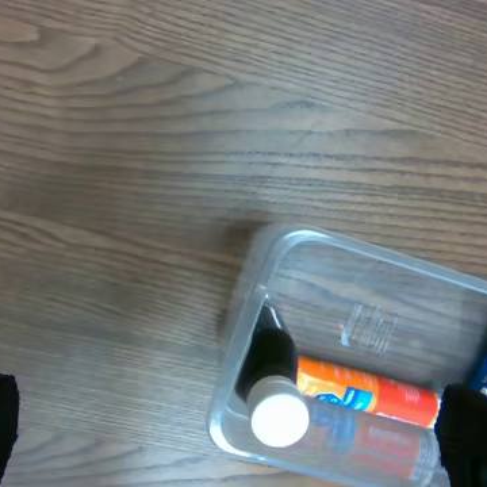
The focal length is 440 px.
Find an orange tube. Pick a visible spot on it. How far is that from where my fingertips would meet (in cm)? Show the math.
Where the fingertips would meet: pixel (222, 400), depth ≈ 9.5 cm
Orange tube: pixel (337, 384), depth ≈ 31.5 cm
Ahead = object depth - fingertip depth = 31.5 - 9.5 = 22.0 cm
Right of the fingertips ≈ 8.0 cm
Down from the fingertips ≈ 6.7 cm
Straight-line distance = √(ahead² + right² + down²) = √(22.0² + 8.0² + 6.7²) = 24.3 cm
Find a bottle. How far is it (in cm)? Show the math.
Pixel: (268, 391)
Edge pixels: (236, 382), (296, 371)
Span in the image = √((296 - 236)² + (382 - 371)²) = 61 px
Real span ≈ 3.4 cm
Distance = focal length · real span / span in the image = 440 · 3.4 / 61 = 24.5 cm
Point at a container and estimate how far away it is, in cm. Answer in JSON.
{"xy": [388, 315], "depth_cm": 34.1}
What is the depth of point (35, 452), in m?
0.338
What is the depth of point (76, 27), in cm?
28.3
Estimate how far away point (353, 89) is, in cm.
30.6
